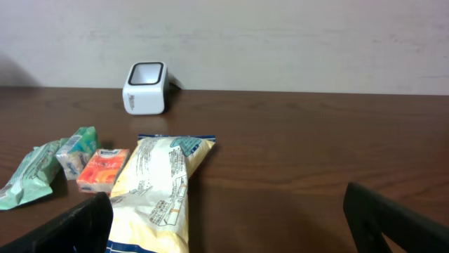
Looking down the gripper's axis, the fingertips are behind the chip bag at pixel (149, 194) by 13.3 cm.
The fingertips would draw level with the green packet at pixel (27, 187) after a forward move of 15.8 cm.
The along-axis distance from the fingertips to the orange packet at pixel (95, 179) works out to 17.2 cm.
